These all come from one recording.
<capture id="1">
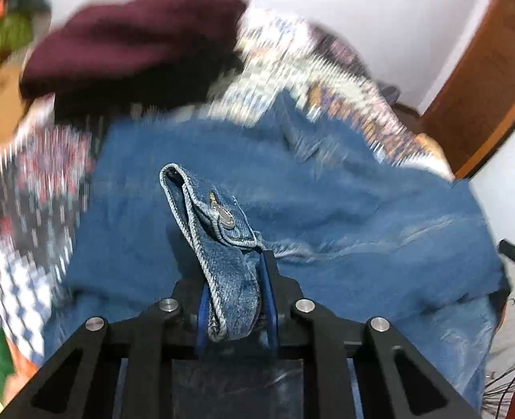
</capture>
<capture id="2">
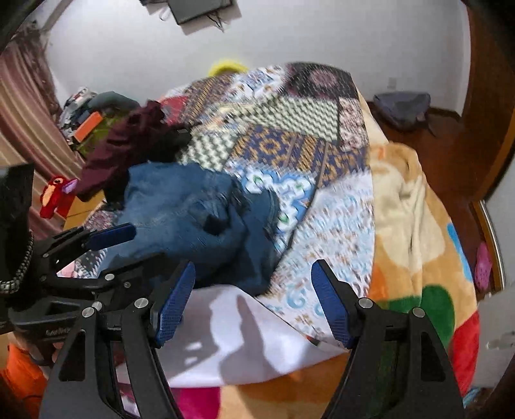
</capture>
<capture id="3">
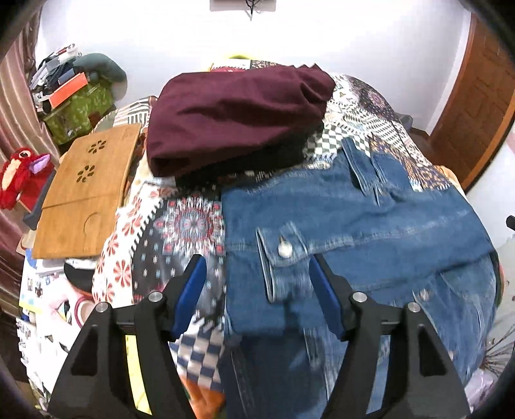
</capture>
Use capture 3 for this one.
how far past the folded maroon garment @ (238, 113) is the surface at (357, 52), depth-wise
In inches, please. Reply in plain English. Along the optical axis, the surface at (357, 52) is offset behind the folded maroon garment @ (238, 113) by 30.3 inches.
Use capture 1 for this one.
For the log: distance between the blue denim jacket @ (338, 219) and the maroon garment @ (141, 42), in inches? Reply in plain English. The blue denim jacket @ (338, 219) and the maroon garment @ (141, 42) are 11.1 inches apart.
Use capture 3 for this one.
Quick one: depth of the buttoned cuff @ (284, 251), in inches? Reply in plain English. The estimated depth of the buttoned cuff @ (284, 251) from the camera is 8.8 inches.
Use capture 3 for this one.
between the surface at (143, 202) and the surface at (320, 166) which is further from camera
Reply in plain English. Comparing the surface at (320, 166) and the surface at (143, 202), the more distant object is the surface at (320, 166).
